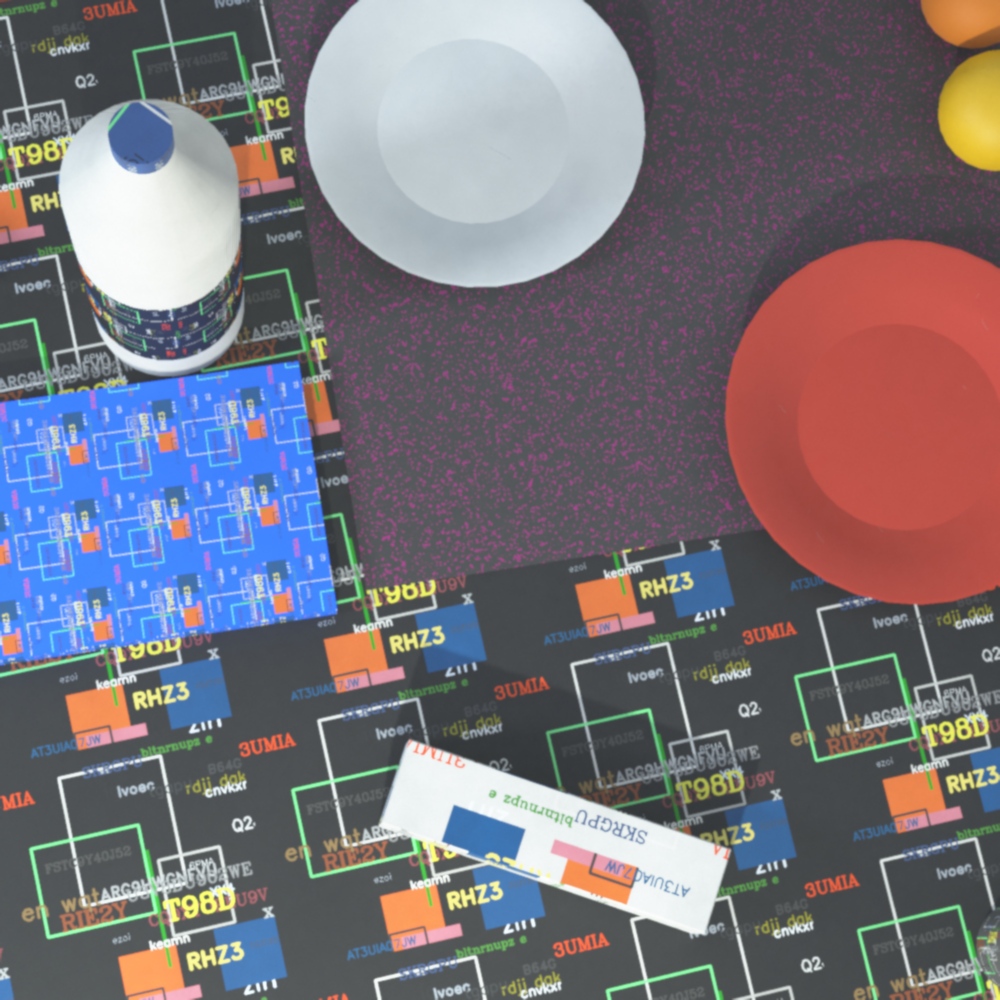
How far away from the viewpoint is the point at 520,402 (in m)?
1.434

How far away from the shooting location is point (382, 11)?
145.1cm

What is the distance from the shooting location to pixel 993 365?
1.458 meters

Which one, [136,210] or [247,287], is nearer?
[136,210]

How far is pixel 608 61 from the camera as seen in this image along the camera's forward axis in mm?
1458

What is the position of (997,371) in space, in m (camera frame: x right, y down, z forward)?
(0.299, -0.077, 1.458)

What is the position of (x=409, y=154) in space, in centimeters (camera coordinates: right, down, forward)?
(-5.4, -20.7, 145.0)

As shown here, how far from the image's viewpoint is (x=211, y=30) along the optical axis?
1.458 m

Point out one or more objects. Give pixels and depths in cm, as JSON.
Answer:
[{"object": "plate", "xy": [877, 420], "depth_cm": 144.8}]

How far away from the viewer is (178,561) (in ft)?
4.544

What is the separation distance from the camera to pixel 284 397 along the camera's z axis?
4.617ft

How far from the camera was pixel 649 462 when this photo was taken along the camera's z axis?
1435 mm

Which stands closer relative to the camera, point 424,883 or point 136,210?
point 136,210

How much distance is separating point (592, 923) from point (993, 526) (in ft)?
1.095

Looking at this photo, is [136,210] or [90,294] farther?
[90,294]

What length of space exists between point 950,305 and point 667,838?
1.209 ft

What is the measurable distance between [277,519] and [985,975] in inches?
19.16

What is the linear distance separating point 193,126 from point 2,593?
331 millimetres
